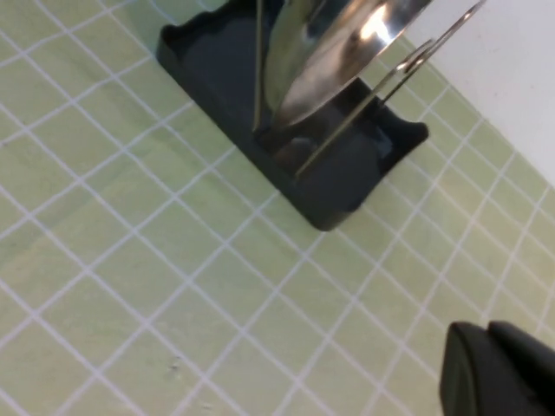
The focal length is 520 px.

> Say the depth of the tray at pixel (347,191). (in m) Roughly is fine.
0.43 m
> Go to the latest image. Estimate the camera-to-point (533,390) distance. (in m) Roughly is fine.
0.09 m
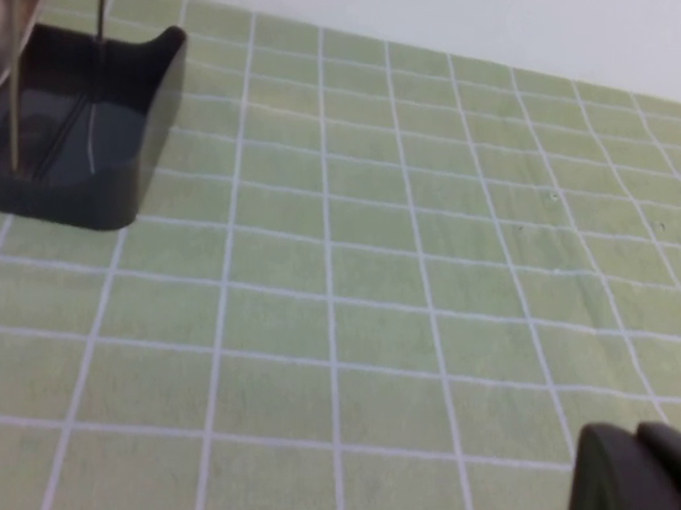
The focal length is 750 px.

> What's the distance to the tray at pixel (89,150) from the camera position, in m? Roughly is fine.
0.38 m
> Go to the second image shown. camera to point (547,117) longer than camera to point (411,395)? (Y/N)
Y
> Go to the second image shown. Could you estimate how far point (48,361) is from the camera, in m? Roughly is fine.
0.28 m
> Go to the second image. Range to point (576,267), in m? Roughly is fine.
0.40 m
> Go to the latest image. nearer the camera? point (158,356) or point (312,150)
Point (158,356)
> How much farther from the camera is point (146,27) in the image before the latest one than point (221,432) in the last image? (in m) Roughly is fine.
0.14 m
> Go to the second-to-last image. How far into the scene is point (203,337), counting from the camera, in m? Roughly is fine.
0.33 m
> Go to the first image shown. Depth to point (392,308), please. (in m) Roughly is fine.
0.40 m
